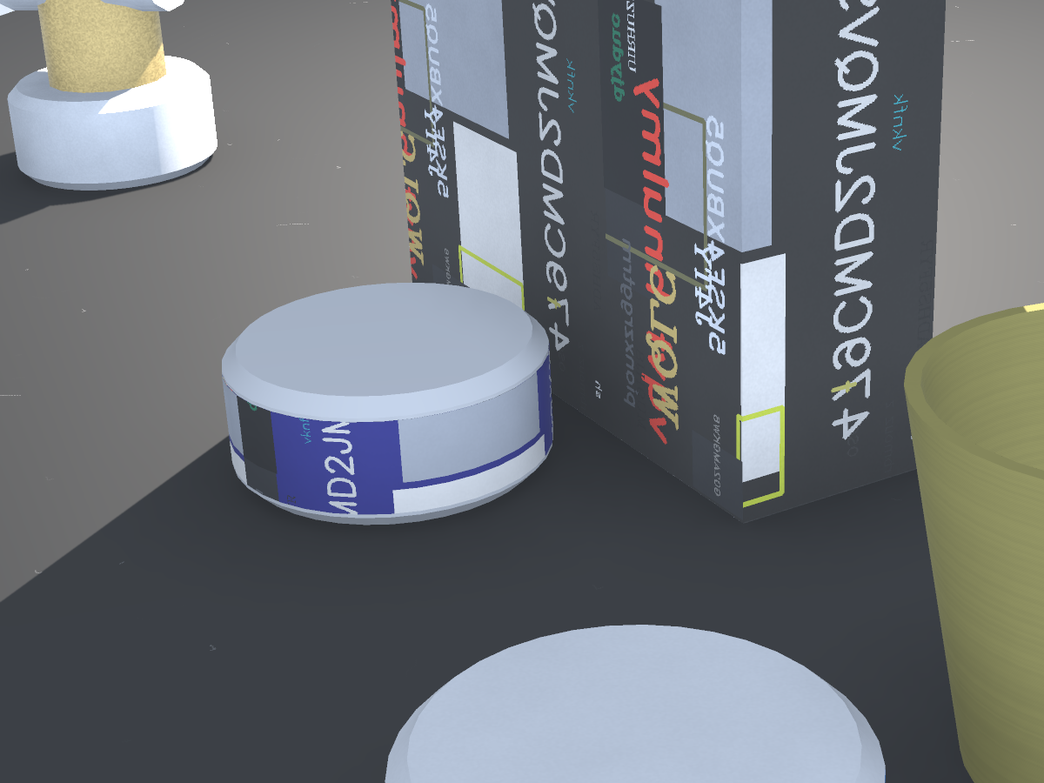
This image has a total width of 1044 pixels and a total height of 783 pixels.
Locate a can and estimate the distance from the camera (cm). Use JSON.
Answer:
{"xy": [389, 402], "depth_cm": 47.1}

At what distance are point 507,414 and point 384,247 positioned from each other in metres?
0.20

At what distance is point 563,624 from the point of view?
43.8 centimetres

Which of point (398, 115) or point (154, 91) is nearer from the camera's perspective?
point (154, 91)

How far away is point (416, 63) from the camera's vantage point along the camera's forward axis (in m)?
0.58

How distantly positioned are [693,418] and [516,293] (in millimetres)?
92

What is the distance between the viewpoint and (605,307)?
1.679 feet

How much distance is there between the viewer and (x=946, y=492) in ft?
1.12

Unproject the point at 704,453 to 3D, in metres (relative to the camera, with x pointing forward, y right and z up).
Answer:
(0.484, 0.045, -0.015)

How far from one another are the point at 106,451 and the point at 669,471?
154 millimetres

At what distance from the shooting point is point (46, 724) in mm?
411

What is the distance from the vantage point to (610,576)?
17.96 inches

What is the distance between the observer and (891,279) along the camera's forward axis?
472 mm

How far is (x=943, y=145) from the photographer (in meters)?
0.75

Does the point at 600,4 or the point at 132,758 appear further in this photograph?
the point at 600,4

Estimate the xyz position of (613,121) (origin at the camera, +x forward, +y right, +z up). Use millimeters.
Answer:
(485, 23, 67)

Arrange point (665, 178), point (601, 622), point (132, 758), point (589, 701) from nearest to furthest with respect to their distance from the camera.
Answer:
point (589, 701) → point (132, 758) → point (601, 622) → point (665, 178)

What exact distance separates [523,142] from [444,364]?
78 millimetres
